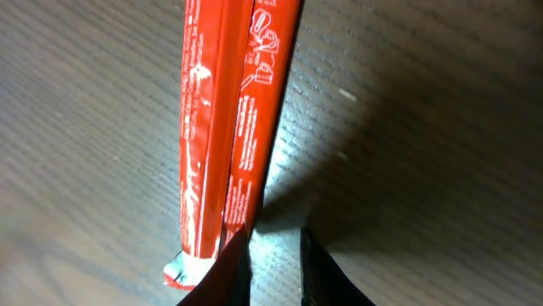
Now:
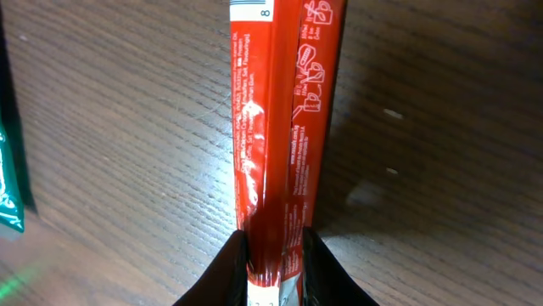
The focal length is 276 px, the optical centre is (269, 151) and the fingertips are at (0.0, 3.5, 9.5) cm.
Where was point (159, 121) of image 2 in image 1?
[114, 80]
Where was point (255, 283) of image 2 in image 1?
[193, 255]
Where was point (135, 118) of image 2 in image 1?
[90, 74]
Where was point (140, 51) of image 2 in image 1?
[98, 1]
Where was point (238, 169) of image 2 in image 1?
[182, 135]
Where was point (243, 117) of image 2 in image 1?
[190, 80]
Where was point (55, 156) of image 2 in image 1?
[5, 107]
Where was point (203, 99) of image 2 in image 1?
[160, 60]
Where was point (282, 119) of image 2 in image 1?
[230, 86]
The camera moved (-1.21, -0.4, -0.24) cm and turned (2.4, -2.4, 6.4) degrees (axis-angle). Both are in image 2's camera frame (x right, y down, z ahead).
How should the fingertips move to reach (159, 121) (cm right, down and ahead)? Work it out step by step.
In image 1: (114, 80)
Lens distortion: small
Without the rotation = (114, 80) rotated by (-2.4, 2.4, -6.4) degrees = (124, 110)
Shift in x = 124 - 159 = -35 px
Pixels from centre = 124 - 269 = -145 px
Depth = (focal length * move right - pixels from centre * move ahead) / shift = (276 * (-1.21) - (-145) * (-0.24)) / (-35) = (-333.96 - 34.8) / (-35) = -368.76 / (-35) = 10.5 cm
Right of the camera = (x - centre x) * depth / focal length = (159 - 269) * 10.5 / 276 = -4.2 cm
Down from the camera = (y - centre y) * depth / focal length = (121 - 151) * 10.5 / 276 = -1.1 cm
From the fingertips = (right, down, depth) - fingertips = (-4.2, -1.1, 10.5) - (0.0, 3.5, 9.5) = (-4.2, -4.6, 1.0) cm
Between the fingers? no
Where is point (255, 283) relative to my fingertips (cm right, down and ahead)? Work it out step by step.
In image 1: (193, 255)
Lens distortion: small
Without the rotation = (193, 255) rotated by (-2.4, 2.4, -6.4) degrees = (217, 275)
Shift in x = 217 - 255 = -38 px
Pixels from centre = 217 - 269 = -52 px
Depth = (focal length * move right - pixels from centre * move ahead) / shift = (276 * (-1.21) - (-52) * (-0.24)) / (-38) = (-333.96 - 12.48) / (-38) = -346.44 / (-38) = 9.1 cm
Right of the camera = (x - centre x) * depth / focal length = (255 - 269) * 9.1 / 276 = -0.5 cm
Down from the camera = (y - centre y) * depth / focal length = (283 - 151) * 9.1 / 276 = 4.4 cm
From the fingertips = (right, down, depth) - fingertips = (-0.5, 4.4, 9.1) - (0.0, 3.5, 9.5) = (-0.5, 0.9, -0.4) cm
Between the fingers? yes
